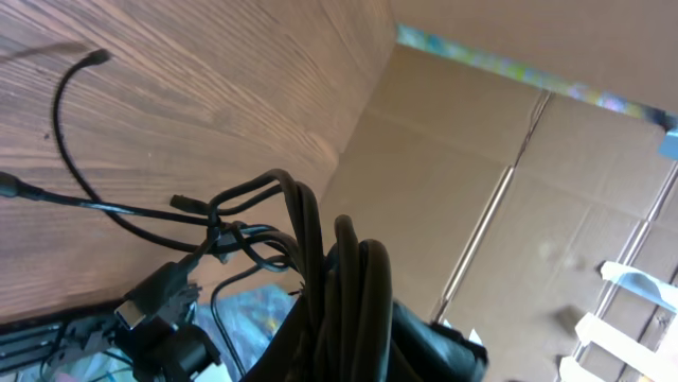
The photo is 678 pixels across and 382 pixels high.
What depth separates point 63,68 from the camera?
0.326 metres

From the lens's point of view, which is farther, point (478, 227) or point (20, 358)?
point (478, 227)

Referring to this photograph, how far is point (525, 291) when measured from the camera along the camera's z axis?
0.843 m

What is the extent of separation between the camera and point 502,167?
88.5 centimetres

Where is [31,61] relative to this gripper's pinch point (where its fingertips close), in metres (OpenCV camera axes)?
(-0.273, -0.149, 0.208)

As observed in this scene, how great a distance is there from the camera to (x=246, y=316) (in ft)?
3.607

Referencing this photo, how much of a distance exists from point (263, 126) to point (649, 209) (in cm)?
87.3

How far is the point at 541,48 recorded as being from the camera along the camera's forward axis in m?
0.739

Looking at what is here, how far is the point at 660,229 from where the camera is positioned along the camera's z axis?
0.766m

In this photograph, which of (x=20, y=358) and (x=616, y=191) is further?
(x=616, y=191)

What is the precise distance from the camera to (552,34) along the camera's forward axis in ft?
2.221

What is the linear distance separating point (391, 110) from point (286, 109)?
414mm

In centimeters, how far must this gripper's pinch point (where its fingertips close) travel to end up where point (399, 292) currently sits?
89.8

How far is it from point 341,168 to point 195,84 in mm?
600

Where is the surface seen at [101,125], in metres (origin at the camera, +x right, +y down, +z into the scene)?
(-0.265, -0.073, 0.379)

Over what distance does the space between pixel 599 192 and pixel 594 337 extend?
1.107 ft

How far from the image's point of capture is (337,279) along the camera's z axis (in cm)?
8.5

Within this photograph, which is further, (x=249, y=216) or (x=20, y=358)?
(x=249, y=216)

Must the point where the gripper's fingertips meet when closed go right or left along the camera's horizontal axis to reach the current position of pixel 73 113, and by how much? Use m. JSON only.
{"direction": "left", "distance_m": 0.272}

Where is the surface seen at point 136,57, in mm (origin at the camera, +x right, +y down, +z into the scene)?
(-227, -148, 380)

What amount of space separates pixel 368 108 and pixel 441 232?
0.412 meters

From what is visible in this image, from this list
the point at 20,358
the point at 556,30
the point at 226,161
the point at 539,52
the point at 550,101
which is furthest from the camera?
the point at 550,101

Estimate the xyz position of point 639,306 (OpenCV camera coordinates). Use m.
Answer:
(0.672, 0.257, 0.766)

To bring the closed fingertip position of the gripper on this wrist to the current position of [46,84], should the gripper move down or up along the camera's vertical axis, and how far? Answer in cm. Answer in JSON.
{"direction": "up", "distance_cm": 13.4}

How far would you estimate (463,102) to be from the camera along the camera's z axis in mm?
934

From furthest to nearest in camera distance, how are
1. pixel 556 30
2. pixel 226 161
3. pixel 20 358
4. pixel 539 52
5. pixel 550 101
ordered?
pixel 550 101 > pixel 539 52 > pixel 556 30 > pixel 226 161 > pixel 20 358

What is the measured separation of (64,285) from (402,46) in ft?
3.127
